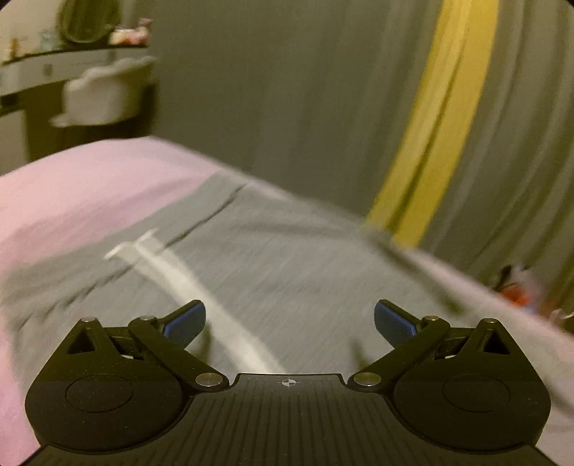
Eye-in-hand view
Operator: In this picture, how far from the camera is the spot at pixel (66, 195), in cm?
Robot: Around 26.5cm.
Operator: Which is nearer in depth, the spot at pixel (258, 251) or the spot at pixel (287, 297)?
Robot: Should be the spot at pixel (287, 297).
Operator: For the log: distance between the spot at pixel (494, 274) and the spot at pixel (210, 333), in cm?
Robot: Around 131.7cm, point to point.
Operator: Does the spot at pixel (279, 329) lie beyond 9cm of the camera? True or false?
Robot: True
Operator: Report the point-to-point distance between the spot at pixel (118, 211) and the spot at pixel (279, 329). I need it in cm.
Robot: 23.6cm or so.
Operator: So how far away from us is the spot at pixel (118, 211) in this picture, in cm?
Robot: Looks like 27.2cm.
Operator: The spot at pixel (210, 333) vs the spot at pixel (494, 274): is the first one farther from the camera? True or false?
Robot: False
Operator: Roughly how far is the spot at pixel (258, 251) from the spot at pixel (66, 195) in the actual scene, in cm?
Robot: About 28.1cm, straight-line.
